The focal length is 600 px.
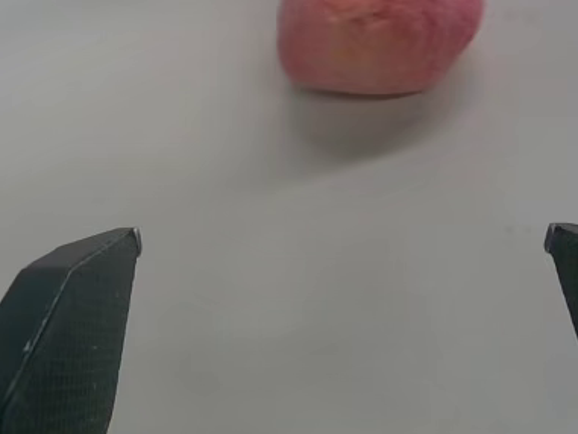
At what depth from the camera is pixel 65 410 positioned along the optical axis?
0.223 ft

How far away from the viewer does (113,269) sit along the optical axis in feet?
0.295

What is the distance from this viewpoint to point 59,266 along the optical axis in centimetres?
7.6

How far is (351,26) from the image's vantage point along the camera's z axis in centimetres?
17.1

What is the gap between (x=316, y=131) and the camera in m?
0.203

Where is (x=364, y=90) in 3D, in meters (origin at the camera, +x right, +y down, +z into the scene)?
(0.024, -0.040, 0.190)

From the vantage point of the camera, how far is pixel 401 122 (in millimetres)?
200

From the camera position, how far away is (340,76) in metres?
0.185

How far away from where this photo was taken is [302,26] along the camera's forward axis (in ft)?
0.582

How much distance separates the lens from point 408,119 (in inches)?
7.86
